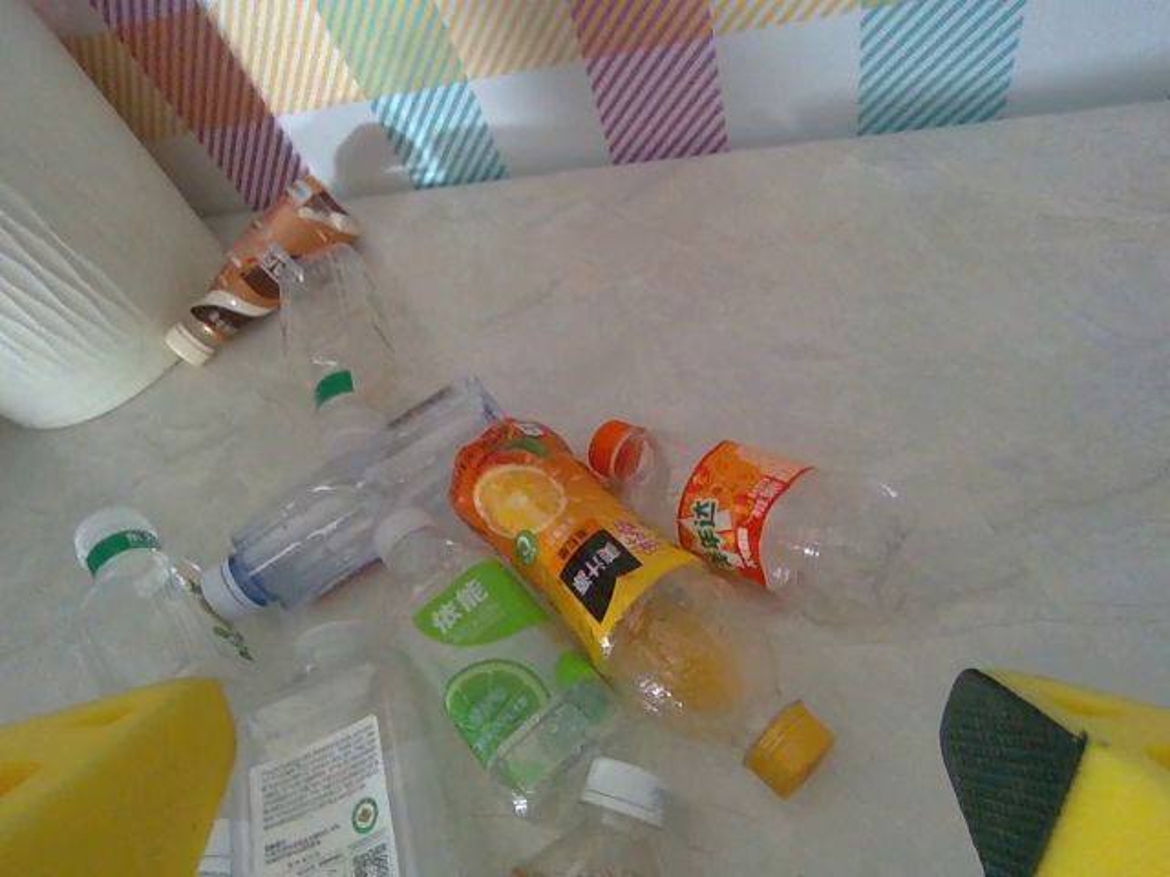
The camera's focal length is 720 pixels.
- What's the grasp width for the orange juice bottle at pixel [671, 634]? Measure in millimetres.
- Roughly 56 millimetres
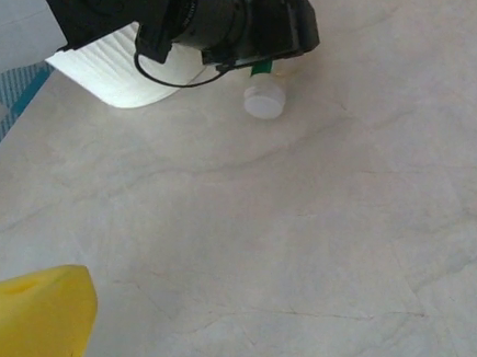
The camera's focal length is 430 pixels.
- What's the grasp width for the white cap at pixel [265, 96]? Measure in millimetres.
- Roughly 40 millimetres
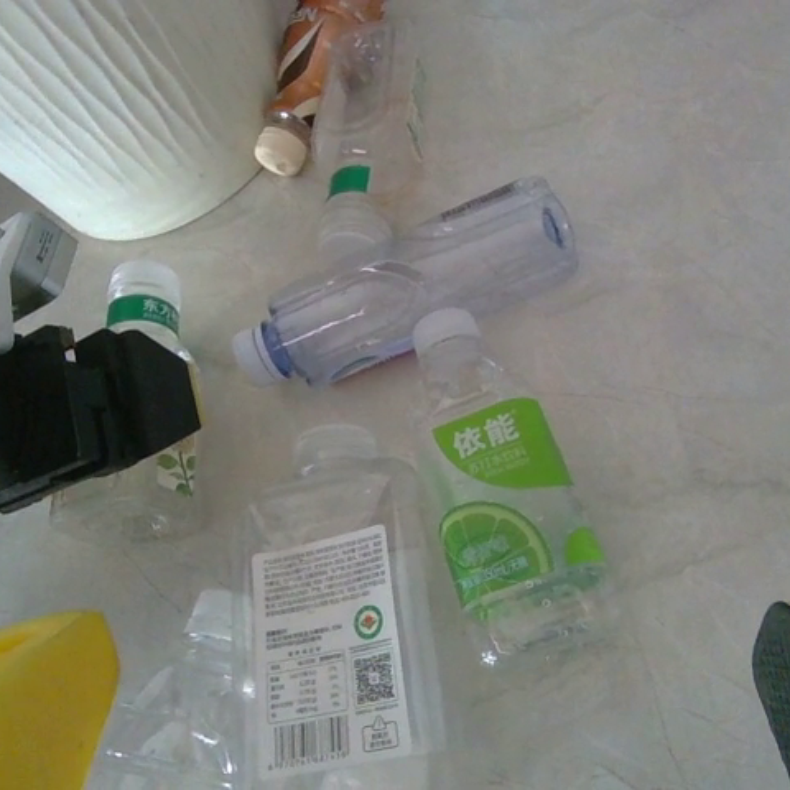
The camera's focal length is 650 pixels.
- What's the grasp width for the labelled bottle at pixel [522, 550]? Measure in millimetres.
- Roughly 56 millimetres
